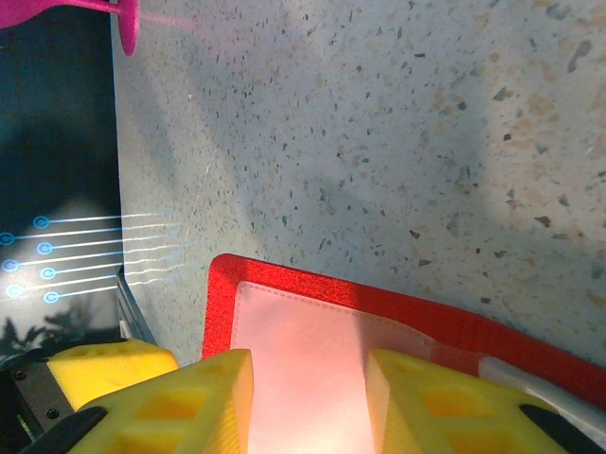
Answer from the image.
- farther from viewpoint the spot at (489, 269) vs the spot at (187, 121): the spot at (187, 121)
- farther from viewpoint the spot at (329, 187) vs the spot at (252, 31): the spot at (252, 31)
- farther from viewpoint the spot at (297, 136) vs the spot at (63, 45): the spot at (63, 45)
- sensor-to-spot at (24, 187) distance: 18.3 in
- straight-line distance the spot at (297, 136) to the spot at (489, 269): 3.2 in
